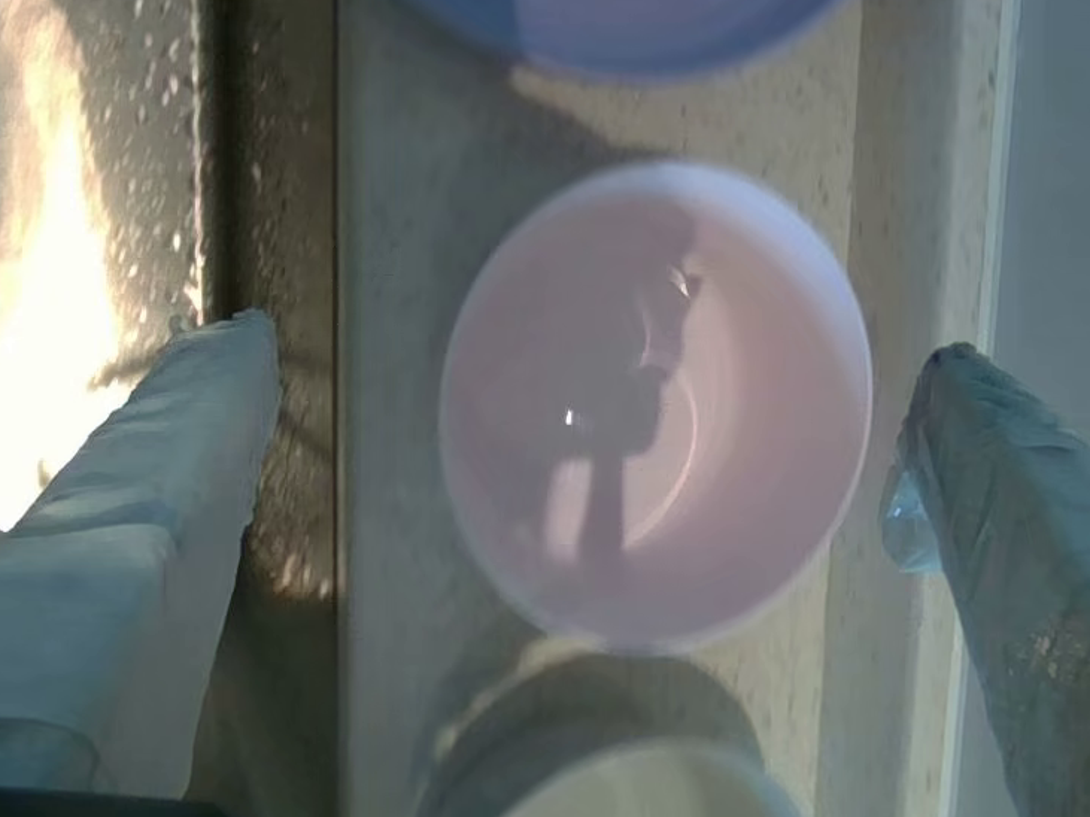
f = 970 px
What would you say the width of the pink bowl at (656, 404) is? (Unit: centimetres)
around 12.0 centimetres

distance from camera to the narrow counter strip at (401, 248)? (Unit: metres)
around 0.265 metres

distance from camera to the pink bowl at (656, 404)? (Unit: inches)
around 11.6 inches

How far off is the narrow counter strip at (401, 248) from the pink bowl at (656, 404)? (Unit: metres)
around 0.091 metres

